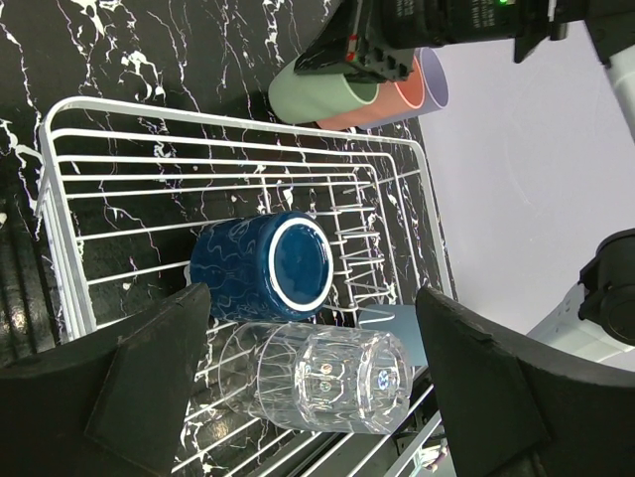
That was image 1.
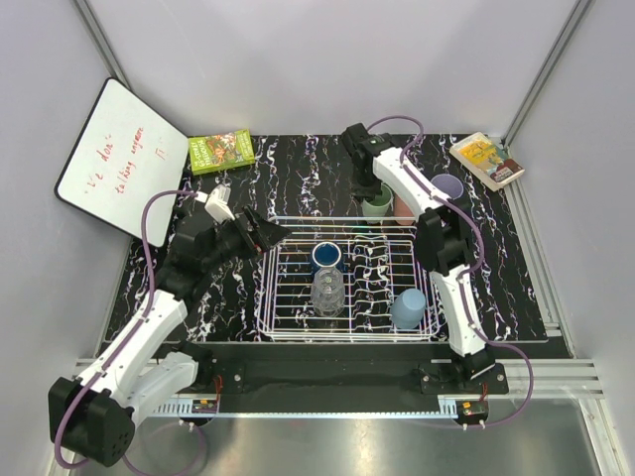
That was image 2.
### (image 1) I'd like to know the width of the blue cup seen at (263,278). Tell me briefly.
7.8 centimeters wide.

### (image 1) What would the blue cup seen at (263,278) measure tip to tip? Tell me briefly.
I'd guess 11.8 centimeters.

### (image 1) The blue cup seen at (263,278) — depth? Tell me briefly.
Maybe 26.3 centimeters.

